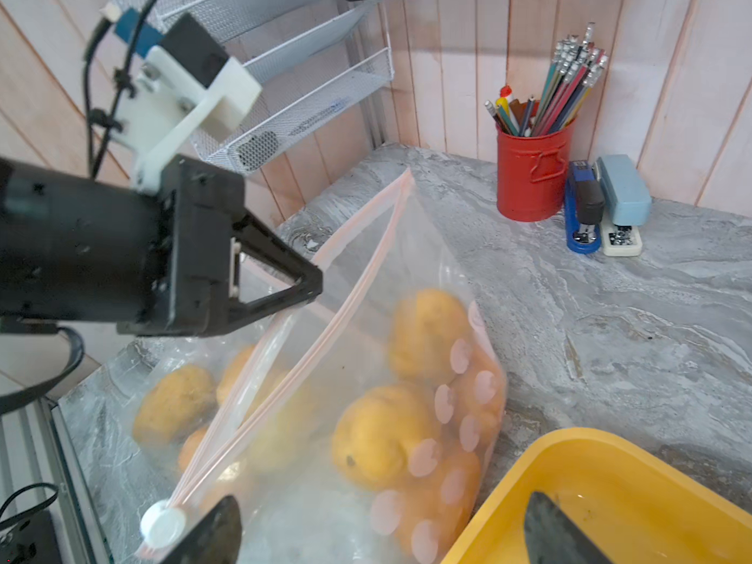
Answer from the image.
<question>What left-right and up-down translation of the end effector aligns it with the white slider at (x=162, y=526), leaving depth alone?</question>
<answer>Left: 9.3 cm and down: 5.5 cm.</answer>
<question>Project the fingertip-to-white slider at (x=162, y=526) vector onto the approach axis: how long is it?</question>
<answer>3.4 cm.</answer>
